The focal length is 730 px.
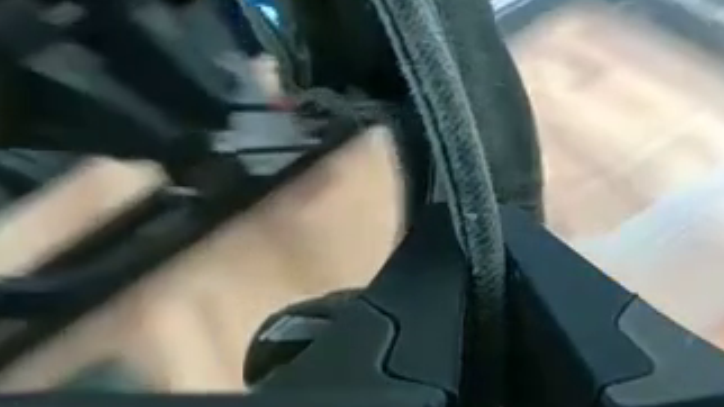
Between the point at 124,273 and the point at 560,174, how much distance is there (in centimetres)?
33.9

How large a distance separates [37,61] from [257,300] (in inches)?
12.34

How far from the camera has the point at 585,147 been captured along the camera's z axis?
520 mm

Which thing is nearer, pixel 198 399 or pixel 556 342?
pixel 198 399

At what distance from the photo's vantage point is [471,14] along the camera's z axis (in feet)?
0.352

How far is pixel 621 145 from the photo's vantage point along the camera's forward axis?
1.669 ft

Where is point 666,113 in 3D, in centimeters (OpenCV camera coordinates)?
(22.2, -6.5, 51.2)

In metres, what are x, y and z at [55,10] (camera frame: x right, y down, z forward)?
(-0.113, -0.072, 0.273)

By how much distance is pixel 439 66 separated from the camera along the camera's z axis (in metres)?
0.088

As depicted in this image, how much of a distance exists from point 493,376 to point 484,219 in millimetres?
20

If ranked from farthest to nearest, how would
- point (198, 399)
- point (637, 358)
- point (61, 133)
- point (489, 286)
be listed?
point (61, 133) > point (489, 286) > point (637, 358) > point (198, 399)

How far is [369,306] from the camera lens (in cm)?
7.4

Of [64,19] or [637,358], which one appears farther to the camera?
[64,19]

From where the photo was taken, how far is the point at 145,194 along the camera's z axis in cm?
63.4

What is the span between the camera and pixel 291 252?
55.7 centimetres

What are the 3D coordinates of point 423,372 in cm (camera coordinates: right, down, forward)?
(0.5, 1.4, 6.2)

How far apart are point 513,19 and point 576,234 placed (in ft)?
0.781

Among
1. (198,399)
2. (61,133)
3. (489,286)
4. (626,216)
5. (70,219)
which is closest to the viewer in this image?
(198,399)

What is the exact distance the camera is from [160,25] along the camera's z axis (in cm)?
27.8

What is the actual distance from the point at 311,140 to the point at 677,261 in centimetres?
30.2

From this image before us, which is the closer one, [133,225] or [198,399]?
[198,399]

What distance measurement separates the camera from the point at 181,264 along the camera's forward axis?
23.36 inches

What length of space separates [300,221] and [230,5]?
0.841ft
